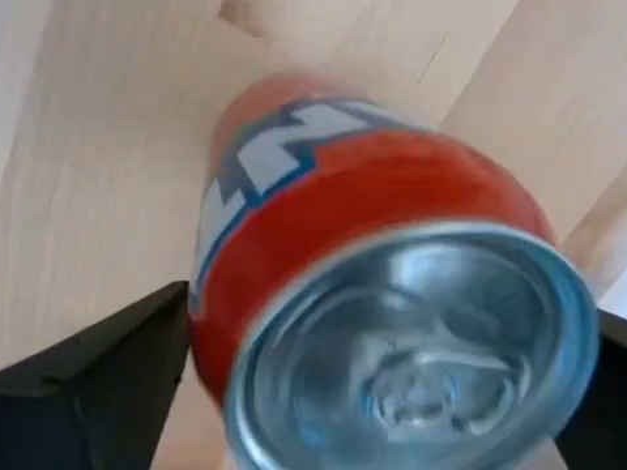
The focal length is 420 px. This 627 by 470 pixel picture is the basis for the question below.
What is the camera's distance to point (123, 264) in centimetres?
17.6

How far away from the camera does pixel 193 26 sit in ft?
0.471

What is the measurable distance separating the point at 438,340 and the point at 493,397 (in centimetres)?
1.7

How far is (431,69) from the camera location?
0.538 ft

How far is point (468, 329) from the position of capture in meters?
0.071

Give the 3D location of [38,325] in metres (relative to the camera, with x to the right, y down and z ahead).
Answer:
(-0.120, 0.040, 0.181)

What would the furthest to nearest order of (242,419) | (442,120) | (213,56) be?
1. (442,120)
2. (213,56)
3. (242,419)

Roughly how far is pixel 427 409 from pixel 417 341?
14 millimetres

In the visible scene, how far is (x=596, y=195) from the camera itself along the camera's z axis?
0.203 metres

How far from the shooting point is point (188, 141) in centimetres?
15.9

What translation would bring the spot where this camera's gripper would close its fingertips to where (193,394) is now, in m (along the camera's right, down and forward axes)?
(-0.069, 0.062, 0.103)

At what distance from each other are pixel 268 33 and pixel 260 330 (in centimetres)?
12.1

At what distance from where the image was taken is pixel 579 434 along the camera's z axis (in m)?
0.080

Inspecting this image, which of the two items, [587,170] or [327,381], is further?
[587,170]

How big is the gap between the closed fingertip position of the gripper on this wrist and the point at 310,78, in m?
0.091

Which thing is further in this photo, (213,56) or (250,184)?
(213,56)

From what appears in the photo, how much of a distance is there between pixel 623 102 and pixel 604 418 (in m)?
0.165

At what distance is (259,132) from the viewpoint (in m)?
0.096

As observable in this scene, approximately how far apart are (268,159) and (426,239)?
34 millimetres

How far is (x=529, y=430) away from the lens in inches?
3.09

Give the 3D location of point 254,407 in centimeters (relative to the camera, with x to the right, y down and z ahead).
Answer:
(-1.0, 2.9, 7.0)

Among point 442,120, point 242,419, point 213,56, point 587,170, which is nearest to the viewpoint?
point 242,419

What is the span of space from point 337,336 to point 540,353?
36 mm

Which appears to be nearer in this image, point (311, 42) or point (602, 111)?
point (311, 42)

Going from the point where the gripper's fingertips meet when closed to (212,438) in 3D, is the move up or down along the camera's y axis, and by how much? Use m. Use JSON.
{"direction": "down", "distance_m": 0.091}

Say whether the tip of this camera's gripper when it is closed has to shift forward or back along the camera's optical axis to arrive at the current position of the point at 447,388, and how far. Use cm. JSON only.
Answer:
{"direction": "back", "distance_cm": 3.6}

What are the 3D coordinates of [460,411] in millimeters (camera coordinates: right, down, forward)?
(26, 32, 76)
